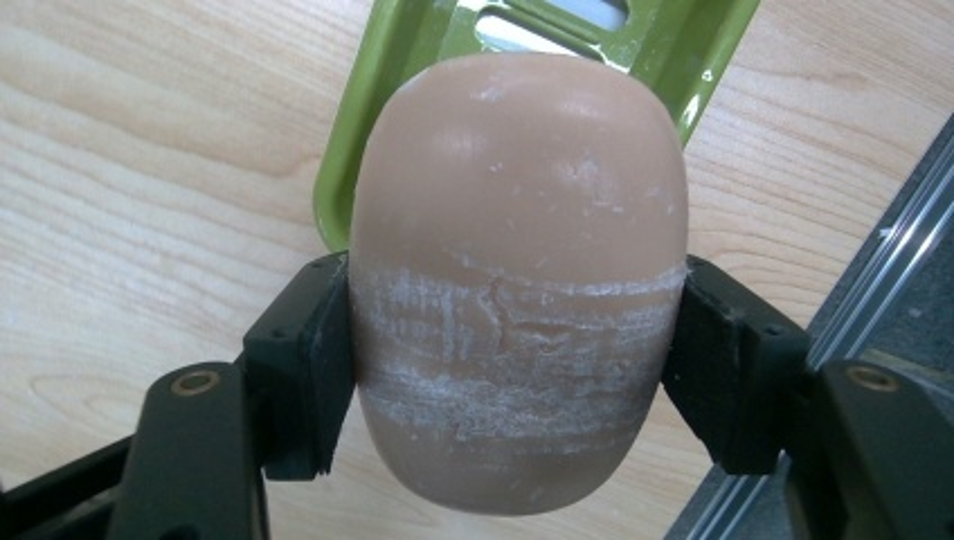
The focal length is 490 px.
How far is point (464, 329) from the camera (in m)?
0.073
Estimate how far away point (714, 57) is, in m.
0.141
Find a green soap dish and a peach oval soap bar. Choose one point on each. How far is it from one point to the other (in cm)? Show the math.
Green soap dish: pixel (667, 39), depth ≈ 15.3 cm
Peach oval soap bar: pixel (518, 230), depth ≈ 6.7 cm
Gap across the image ≈ 8.6 cm
Depth gap = 15.3 − 6.7 = 8.6 cm
Total distance = √(gap across the image² + depth gap²) = √(8.6² + 8.6²) = 12.2 cm
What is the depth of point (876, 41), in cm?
16.1
